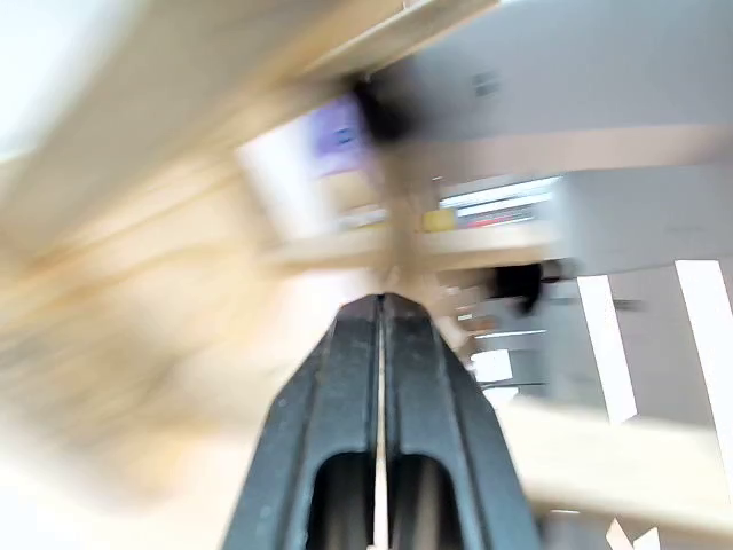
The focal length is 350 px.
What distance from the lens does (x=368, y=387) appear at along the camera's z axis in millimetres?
62

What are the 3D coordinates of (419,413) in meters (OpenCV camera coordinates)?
(0.008, 0.021, 0.058)

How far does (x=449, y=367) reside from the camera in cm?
6.6

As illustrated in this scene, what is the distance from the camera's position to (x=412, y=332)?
7.3cm

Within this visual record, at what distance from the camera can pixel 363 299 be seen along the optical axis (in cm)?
8.7

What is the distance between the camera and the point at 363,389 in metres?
0.06

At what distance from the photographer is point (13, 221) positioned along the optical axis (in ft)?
0.37

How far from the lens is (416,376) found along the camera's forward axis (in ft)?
0.21

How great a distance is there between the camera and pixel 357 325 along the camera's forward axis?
74 millimetres

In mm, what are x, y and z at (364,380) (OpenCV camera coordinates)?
(-2, 16, 63)

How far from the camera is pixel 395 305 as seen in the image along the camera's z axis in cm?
8.3
